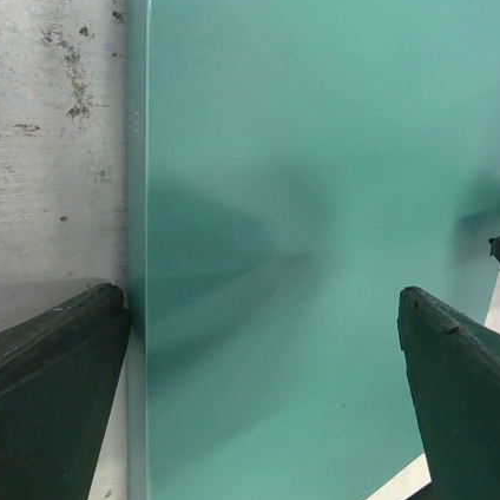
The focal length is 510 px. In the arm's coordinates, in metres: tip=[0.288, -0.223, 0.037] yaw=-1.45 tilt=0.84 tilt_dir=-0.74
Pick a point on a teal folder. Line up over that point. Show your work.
Teal folder: pixel (336, 71)
Going straight down, the gripper lands at: (221, 272)
Offset right in the image ≈ 0.049 m
Offset up in the image ≈ 0.060 m
Image right, in the arm's axes = (cos(yaw), sin(yaw)) = (cos(-1.45), sin(-1.45)) = (0.121, -0.993)
Image up, in the arm's axes = (-sin(yaw), cos(yaw)) = (0.993, 0.121)
Move = offset right × image right + offset up × image up = 0.049 × (0.121, -0.993) + 0.060 × (0.993, 0.121) = (0.066, -0.041) m
Target = tip + move = (0.288, -0.223) + (0.066, -0.041) = (0.354, -0.264) m
Length of the move = √(0.066² + (-0.041)²) = 0.078 m
Lined up before moving (within 0.02 m)? 0.078 ≥ 0.02, so no
